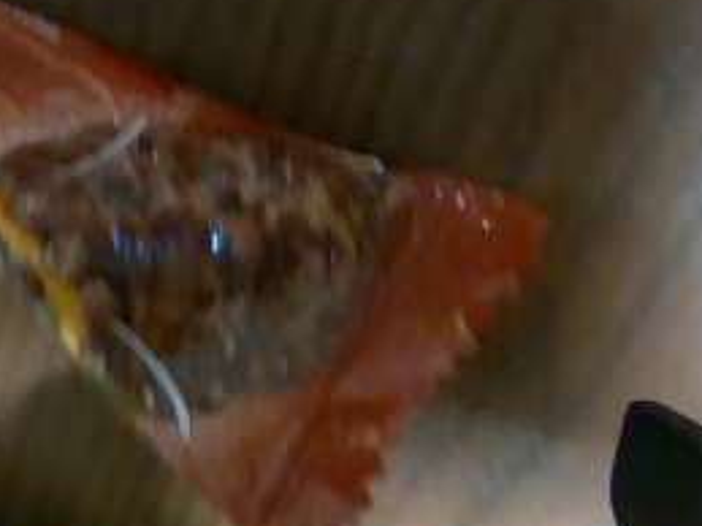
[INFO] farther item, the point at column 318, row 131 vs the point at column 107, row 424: the point at column 107, row 424
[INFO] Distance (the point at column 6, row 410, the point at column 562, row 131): 9 centimetres
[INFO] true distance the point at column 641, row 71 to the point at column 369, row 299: 4 centimetres
